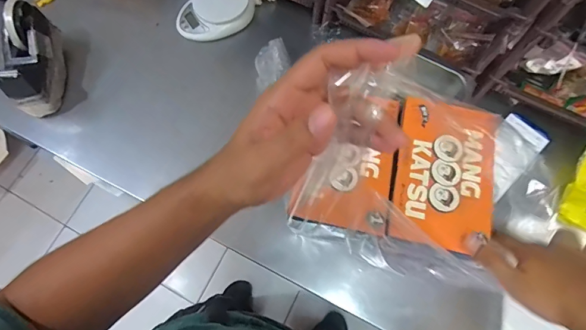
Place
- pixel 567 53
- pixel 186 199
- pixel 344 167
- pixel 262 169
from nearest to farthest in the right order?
pixel 262 169 < pixel 186 199 < pixel 344 167 < pixel 567 53

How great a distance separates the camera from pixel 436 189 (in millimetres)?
448

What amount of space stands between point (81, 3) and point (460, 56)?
0.744 m

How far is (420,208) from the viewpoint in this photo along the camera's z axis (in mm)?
441

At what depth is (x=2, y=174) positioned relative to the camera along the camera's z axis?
152.0cm

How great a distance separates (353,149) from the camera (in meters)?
0.458

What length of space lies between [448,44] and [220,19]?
1.394 feet

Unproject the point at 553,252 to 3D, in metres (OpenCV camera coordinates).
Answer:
(0.275, 0.092, 0.433)

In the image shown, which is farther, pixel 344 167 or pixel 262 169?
pixel 344 167

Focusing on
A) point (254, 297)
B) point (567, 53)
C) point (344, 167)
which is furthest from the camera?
point (254, 297)

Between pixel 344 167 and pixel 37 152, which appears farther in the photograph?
pixel 37 152

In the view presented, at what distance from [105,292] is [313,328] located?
123.0 cm

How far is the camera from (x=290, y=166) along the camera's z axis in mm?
223

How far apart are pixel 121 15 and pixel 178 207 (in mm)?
679

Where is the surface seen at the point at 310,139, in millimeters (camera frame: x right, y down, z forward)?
(9, -14, 204)

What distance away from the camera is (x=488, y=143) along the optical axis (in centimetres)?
46.3

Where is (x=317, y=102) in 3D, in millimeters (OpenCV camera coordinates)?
(16, -43, 260)

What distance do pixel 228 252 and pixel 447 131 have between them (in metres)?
1.154

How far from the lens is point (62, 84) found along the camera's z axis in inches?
25.78

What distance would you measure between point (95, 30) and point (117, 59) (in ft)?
0.391

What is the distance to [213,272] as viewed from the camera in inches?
57.33

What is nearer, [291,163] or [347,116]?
[291,163]

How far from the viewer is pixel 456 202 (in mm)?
445
